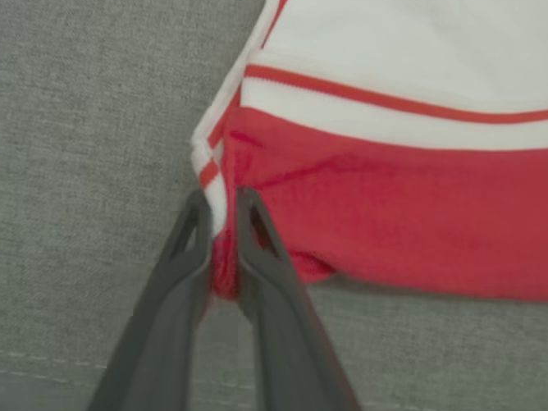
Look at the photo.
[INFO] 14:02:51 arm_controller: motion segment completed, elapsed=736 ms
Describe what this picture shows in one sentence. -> A gripper's two dark jaws are pinching the edge of a red and white piece of fabric lying on a grey, cloth-like surface.
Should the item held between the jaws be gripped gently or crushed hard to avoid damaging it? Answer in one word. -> Gently
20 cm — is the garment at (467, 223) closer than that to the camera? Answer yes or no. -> yes
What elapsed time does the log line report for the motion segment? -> 736 ms
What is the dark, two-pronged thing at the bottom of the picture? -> A gripper's jaws
